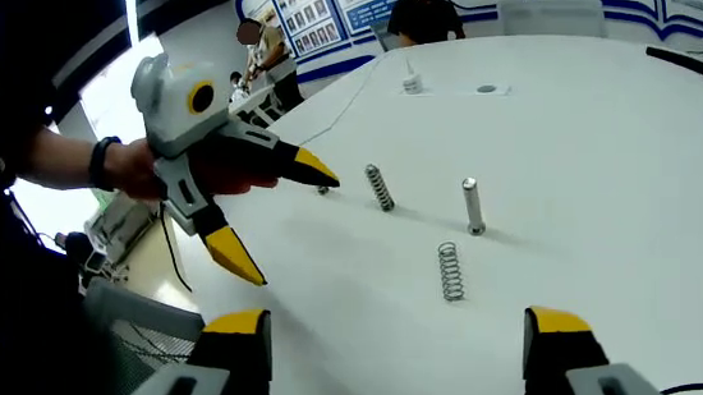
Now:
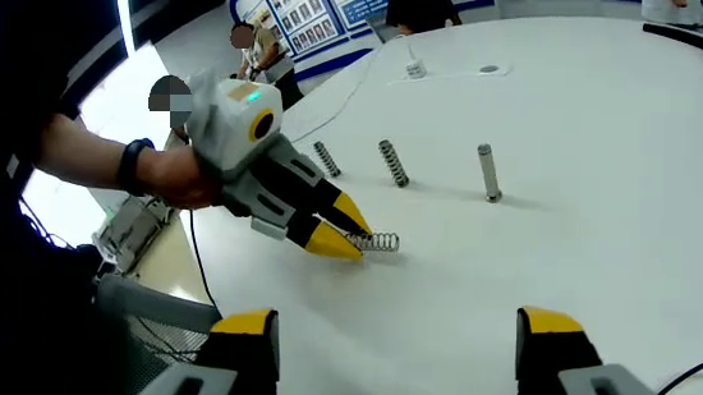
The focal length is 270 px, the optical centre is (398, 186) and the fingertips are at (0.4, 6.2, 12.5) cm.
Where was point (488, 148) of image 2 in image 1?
[474, 184]
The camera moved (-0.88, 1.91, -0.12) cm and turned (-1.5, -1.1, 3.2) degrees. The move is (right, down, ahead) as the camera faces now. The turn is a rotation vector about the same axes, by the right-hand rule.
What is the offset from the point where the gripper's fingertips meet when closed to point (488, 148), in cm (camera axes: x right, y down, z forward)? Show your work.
Same point in image 1: (474, 184)
Lens distortion: small
Without the rotation = (474, 184) rotated by (1.5, 1.1, -3.2) degrees = (479, 172)
Parallax in y = 172 − 148 = 24 px
Pixels from centre = 172 − 186 = -14 px
Depth = (focal length × move down − pixels from centre × move ahead) ÷ parallax = (270 × 1.91 − (-14) × (-0.12)) ÷ 24 = (515.7 − 1.68) ÷ 24 = 514.02 ÷ 24 = 21.4 cm
Right of the camera ≈ 7.5 cm
Down from the camera ≈ -3.1 cm
Offset = (right, down, depth) − fingertips = (7.5, -3.1, 21.4) − (0.4, 6.2, 12.5) = (7.1, -9.3, 8.9) cm
Between the fingers? no
